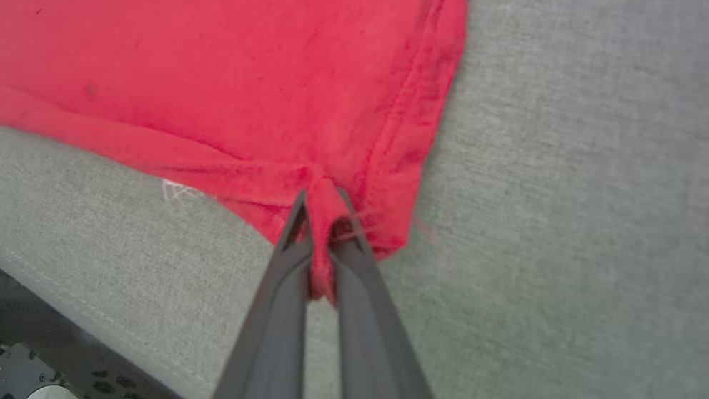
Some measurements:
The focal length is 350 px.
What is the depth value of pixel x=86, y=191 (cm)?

Roughly 15.7 centimeters.

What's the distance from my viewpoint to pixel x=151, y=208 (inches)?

5.9 inches or so.

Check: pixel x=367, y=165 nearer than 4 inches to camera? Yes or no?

no

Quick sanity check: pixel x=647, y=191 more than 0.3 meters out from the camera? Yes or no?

no

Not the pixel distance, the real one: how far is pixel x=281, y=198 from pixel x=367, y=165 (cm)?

Estimated: 3.4 centimeters.

